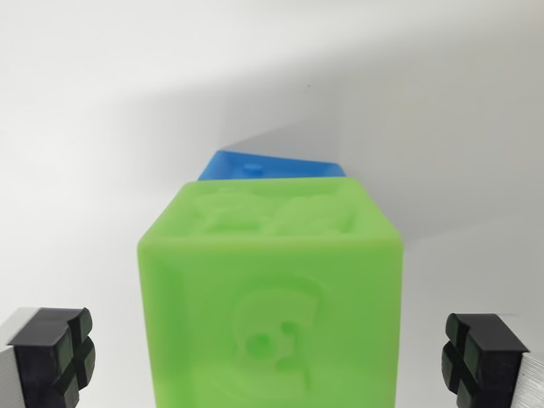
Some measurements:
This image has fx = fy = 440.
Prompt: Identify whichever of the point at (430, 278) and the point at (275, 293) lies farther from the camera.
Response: the point at (430, 278)

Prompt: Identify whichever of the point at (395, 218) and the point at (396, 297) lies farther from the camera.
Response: the point at (395, 218)

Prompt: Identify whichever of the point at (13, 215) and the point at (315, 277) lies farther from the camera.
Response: the point at (13, 215)

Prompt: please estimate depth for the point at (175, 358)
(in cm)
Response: ~9.8 centimeters

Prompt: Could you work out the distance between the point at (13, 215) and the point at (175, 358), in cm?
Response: ~14.0 centimeters

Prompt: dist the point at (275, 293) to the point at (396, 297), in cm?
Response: ~2.6 centimeters

